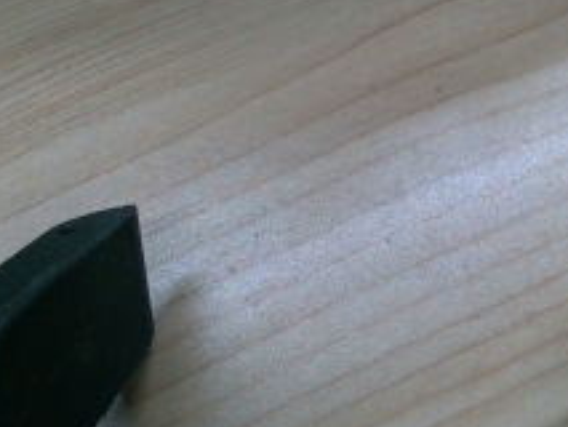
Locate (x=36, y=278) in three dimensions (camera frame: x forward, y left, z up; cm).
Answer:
(6.8, 2.7, -0.7)

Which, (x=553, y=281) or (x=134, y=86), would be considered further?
(x=134, y=86)

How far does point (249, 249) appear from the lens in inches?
4.22

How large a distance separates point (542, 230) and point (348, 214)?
3.6 cm

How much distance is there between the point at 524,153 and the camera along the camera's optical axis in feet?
0.355

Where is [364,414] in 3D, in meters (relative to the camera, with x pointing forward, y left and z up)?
(0.093, -0.013, -0.032)

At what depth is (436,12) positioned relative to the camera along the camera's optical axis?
0.125 metres

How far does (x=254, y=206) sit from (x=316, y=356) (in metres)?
0.030

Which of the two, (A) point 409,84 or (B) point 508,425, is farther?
(A) point 409,84

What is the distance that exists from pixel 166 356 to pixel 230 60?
0.062 m

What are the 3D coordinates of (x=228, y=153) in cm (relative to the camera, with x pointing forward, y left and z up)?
(11.6, 1.1, 1.2)

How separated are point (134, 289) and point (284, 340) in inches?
1.10

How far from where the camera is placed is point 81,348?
73 millimetres

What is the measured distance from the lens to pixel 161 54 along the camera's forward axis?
0.421 feet

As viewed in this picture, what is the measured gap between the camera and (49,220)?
0.377 feet

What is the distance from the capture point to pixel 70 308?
0.233 feet

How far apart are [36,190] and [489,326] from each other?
88 millimetres

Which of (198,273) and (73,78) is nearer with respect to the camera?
(198,273)

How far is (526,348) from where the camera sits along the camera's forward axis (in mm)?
93

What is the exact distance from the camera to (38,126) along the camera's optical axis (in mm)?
124

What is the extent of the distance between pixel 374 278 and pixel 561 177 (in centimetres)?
4.2
